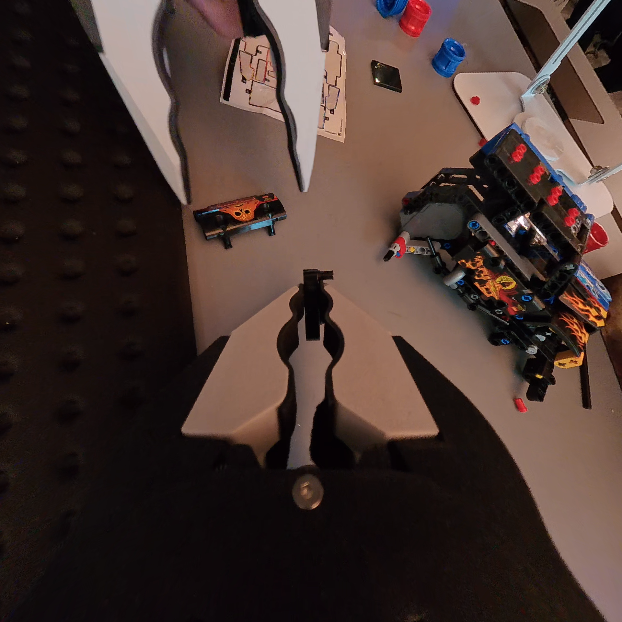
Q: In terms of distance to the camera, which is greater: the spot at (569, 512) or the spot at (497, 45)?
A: the spot at (497, 45)
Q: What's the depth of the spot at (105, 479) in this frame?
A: 2.2 inches
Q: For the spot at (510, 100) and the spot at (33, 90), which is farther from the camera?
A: the spot at (510, 100)
